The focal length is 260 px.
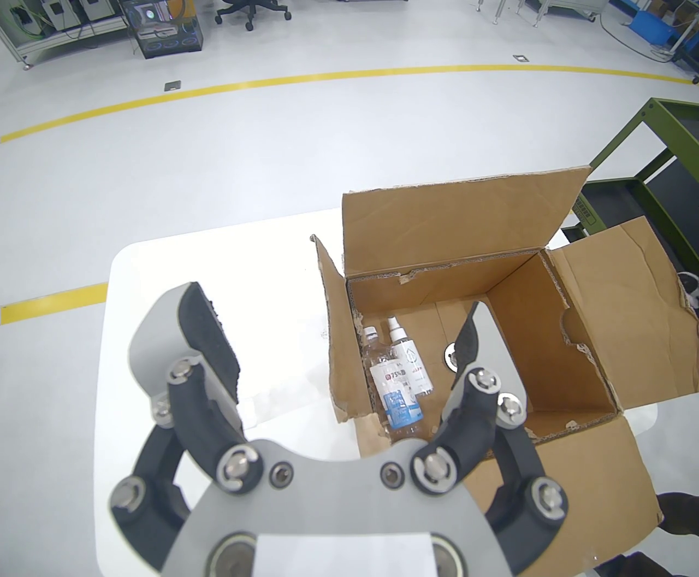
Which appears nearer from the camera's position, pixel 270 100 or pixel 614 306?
pixel 614 306

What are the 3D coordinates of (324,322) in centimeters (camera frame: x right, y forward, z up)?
(-3.0, 48.8, -5.7)

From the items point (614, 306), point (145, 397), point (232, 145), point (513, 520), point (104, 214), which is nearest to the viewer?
point (513, 520)

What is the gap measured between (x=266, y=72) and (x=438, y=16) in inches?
79.21

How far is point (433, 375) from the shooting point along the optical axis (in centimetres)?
45.1

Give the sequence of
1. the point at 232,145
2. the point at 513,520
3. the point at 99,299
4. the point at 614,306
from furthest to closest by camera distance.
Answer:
the point at 232,145 > the point at 99,299 > the point at 614,306 > the point at 513,520

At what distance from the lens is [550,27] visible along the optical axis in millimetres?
2597

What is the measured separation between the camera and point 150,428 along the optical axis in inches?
15.90

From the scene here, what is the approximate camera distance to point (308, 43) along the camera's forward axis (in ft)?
6.794

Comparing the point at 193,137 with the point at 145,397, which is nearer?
the point at 145,397

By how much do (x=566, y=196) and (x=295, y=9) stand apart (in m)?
3.419

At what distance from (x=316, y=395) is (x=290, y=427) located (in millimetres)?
63

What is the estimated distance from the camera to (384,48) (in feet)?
6.855

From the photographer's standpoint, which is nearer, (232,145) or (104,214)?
(104,214)

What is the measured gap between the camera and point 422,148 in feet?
5.249

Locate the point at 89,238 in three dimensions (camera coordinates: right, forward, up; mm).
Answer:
(-1265, 1242, 270)

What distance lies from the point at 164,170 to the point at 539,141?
2401mm

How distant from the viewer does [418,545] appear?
0.157 ft

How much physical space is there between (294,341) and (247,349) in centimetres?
8.4

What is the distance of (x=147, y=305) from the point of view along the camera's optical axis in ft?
1.594

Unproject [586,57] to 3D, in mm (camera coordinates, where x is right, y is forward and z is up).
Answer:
(2516, 2318, 2408)

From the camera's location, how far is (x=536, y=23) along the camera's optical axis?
2.540m

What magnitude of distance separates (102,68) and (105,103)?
0.569 meters
